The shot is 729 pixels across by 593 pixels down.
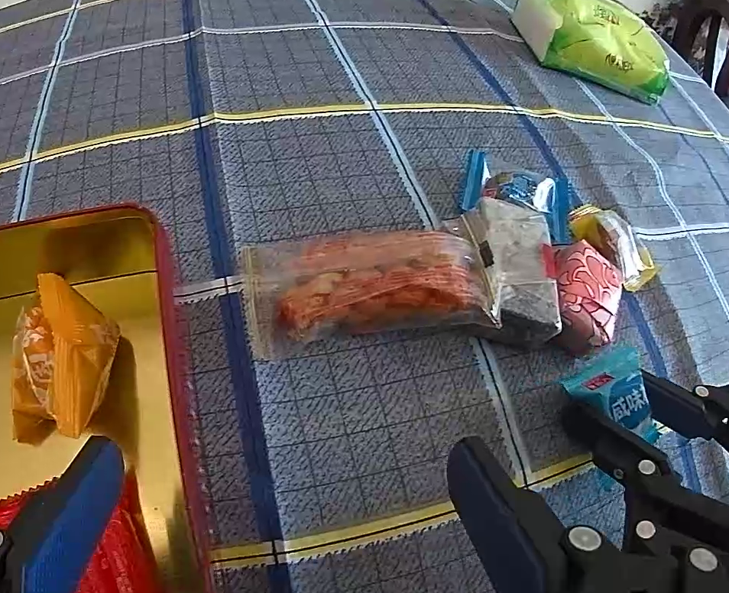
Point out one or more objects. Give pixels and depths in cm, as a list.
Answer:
- orange snack packet (64,359): 12.8 cm

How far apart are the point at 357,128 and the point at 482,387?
158mm

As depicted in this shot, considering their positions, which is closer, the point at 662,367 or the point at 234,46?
the point at 662,367

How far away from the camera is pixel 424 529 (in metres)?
0.16

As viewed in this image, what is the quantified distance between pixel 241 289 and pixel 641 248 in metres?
0.21

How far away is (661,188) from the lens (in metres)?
0.30

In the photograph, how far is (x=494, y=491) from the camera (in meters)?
0.09

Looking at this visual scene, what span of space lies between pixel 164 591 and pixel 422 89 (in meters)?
0.31

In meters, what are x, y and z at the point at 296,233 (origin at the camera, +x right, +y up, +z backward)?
(-0.031, 0.029, -0.216)

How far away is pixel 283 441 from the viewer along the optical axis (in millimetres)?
168

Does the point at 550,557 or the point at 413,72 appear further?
the point at 413,72

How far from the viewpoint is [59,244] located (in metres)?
0.15

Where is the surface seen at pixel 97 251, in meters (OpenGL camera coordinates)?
(-0.105, 0.019, -0.164)

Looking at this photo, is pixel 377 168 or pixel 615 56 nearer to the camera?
pixel 377 168

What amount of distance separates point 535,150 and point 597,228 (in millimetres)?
77

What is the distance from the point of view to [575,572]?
67 millimetres

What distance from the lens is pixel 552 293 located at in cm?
19.3

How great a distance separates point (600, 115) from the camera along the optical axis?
1.076 feet
